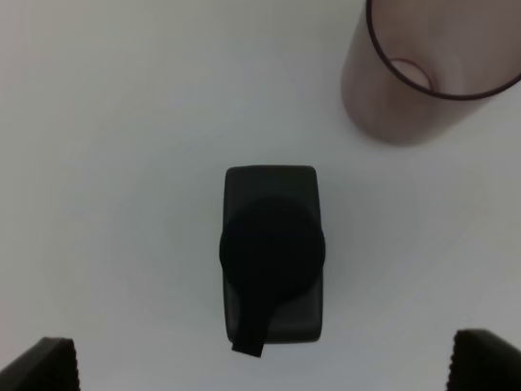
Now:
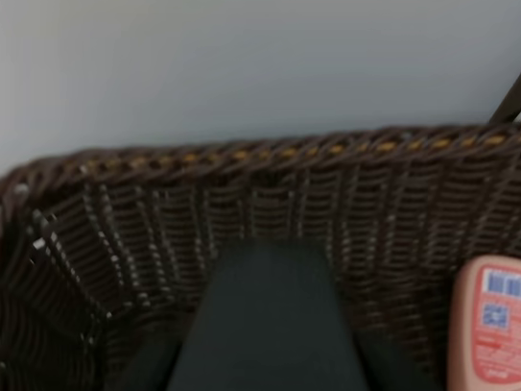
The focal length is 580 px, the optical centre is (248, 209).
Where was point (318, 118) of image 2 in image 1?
out of view
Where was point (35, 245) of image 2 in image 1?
out of view
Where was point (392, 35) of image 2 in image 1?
out of view
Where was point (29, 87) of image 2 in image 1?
out of view
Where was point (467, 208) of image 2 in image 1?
out of view
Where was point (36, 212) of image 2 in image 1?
out of view
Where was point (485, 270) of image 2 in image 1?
out of view
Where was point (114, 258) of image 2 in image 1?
out of view
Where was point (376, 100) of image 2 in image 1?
out of view
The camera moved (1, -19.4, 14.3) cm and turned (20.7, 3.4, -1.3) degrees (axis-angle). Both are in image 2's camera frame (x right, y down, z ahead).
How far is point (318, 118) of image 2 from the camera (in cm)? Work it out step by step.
In image 1: out of view, so can't triangulate
Depth by eye ≈ 30.4 cm
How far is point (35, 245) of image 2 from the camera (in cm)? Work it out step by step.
In image 1: out of view, so can't triangulate
Depth by eye ≈ 23.1 cm
